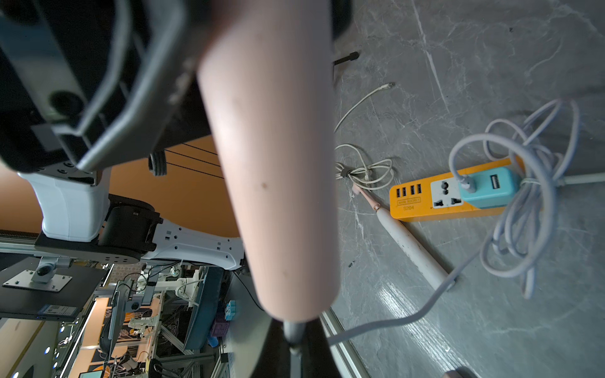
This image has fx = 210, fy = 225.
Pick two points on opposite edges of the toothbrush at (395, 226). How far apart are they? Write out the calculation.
True span ≈ 18.1 cm
Opposite edges: (366, 191), (441, 282)
Span in pixels = √((441 - 366)² + (282 - 191)²) = 118 px
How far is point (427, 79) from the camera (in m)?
0.363
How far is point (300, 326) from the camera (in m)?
0.067
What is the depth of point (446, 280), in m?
0.259
